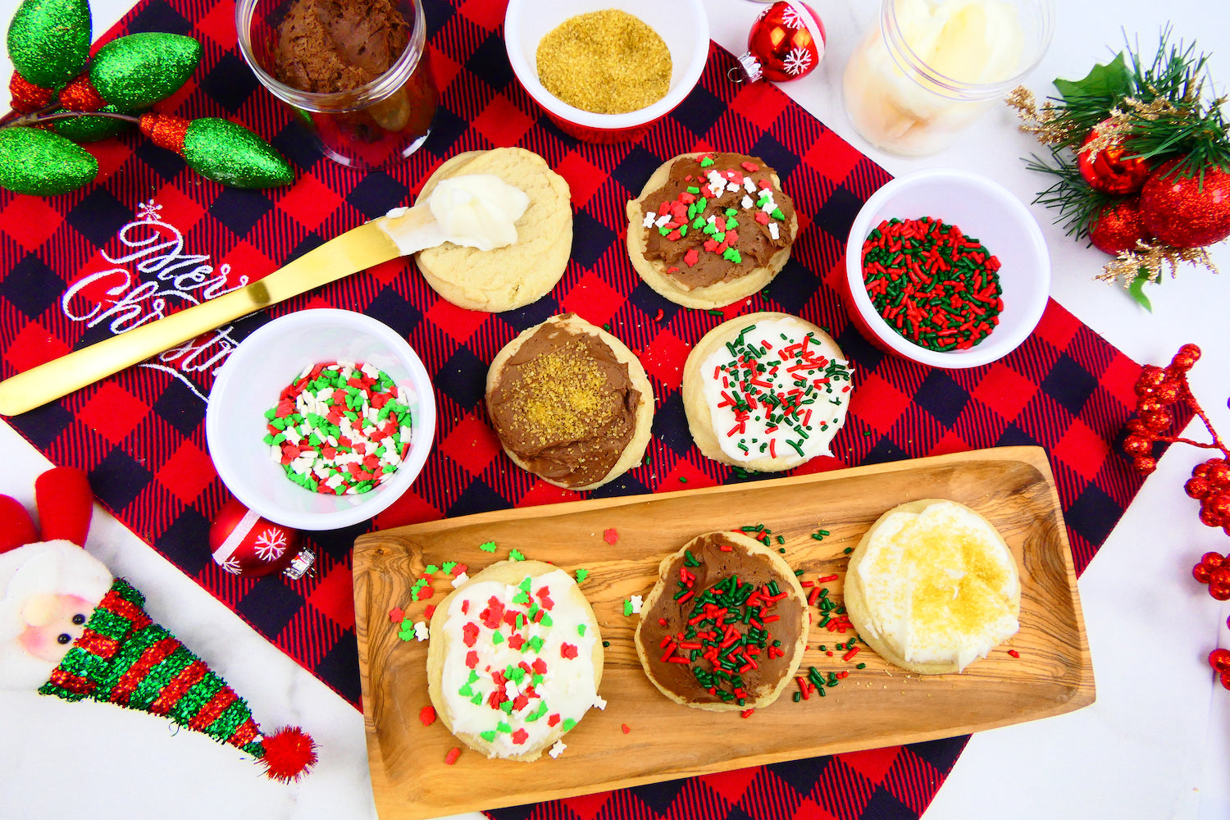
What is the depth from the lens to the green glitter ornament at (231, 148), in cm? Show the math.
Opposite edges: (184, 137), (295, 177)
True size across the view ~ 5.4 cm
Apparent size = sqrt((295 - 184)**2 + (177 - 137)**2) = 118 px
Focal length ~ 1280 px
Distance from the camera = focal length * true size / apparent size = 1280 * 5.4 / 118 = 58.6 cm
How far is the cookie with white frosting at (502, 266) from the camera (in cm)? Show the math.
Opposite edges: (495, 148), (495, 312)
True size across the view ~ 7.8 cm
Apparent size = 312 - 148 = 164 px
Distance from the camera = focal length * true size / apparent size = 1280 * 7.8 / 164 = 60.9 cm
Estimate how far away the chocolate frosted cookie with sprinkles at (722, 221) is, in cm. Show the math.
Opposite edges: (627, 230), (798, 230)
True size across the view ~ 8.1 cm
Apparent size = 798 - 627 = 171 px
Distance from the camera = focal length * true size / apparent size = 1280 * 8.1 / 171 = 60.6 cm
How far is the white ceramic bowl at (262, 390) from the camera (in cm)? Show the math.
Opposite edges: (205, 419), (436, 419)
True size across the view ~ 10.3 cm
Apparent size = 436 - 205 = 231 px
Distance from the camera = focal length * true size / apparent size = 1280 * 10.3 / 231 = 57.1 cm
